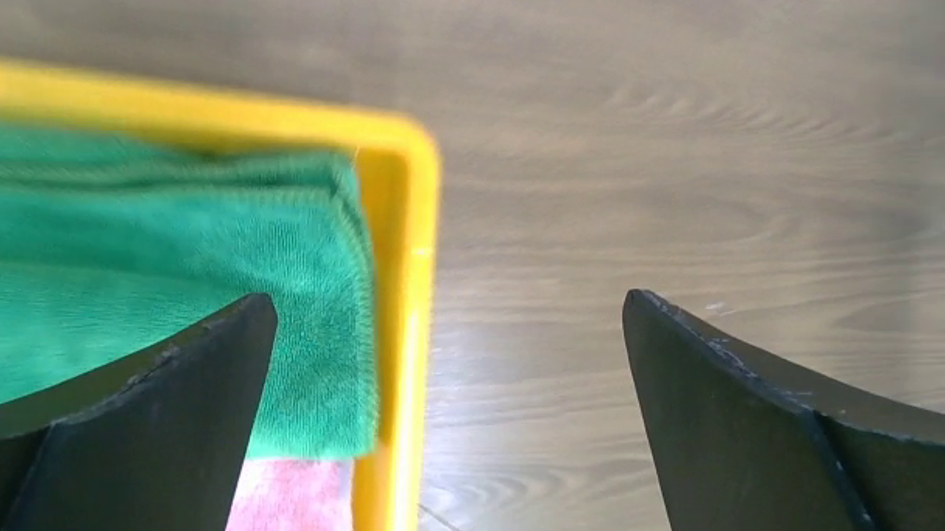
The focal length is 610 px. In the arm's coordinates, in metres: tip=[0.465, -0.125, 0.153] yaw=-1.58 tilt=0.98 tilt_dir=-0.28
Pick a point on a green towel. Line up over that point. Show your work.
Green towel: pixel (154, 261)
Going straight down, the gripper lands at: (365, 285)
Offset right in the picture ≈ -0.072 m
Offset up in the picture ≈ 0.010 m
Picture right, in the arm's axes = (cos(yaw), sin(yaw)) = (cos(-1.58), sin(-1.58)) = (-0.009, -1.000)
Picture up, in the arm's axes = (-sin(yaw), cos(yaw)) = (1.000, -0.009)
Move = offset right · picture right + offset up · picture up = -0.072 · (-0.009, -1.000) + 0.010 · (1.000, -0.009) = (0.011, 0.072) m
Target = tip + move = (0.465, -0.125) + (0.011, 0.072) = (0.476, -0.053) m
Length of the move = √(0.011² + 0.072²) = 0.073 m
Lined up before the move (within 0.02 m)? 0.073 ≥ 0.02, so no
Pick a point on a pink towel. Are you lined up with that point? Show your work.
Pink towel: pixel (286, 517)
Going straight down, the gripper lands at: (365, 285)
Offset right in the picture ≈ -0.027 m
Offset up in the picture ≈ -0.091 m
Picture right, in the arm's axes = (cos(yaw), sin(yaw)) = (cos(-1.58), sin(-1.58)) = (-0.009, -1.000)
Picture up, in the arm's axes = (-sin(yaw), cos(yaw)) = (1.000, -0.009)
Move = offset right · picture right + offset up · picture up = -0.027 · (-0.009, -1.000) + (-0.091) · (1.000, -0.009) = (-0.091, 0.028) m
Target = tip + move = (0.465, -0.125) + (-0.091, 0.028) = (0.374, -0.097) m
Length of the move = √((-0.091)² + 0.028²) = 0.095 m
Lined up (within 0.02 m)? 0.095 ≥ 0.02, so no
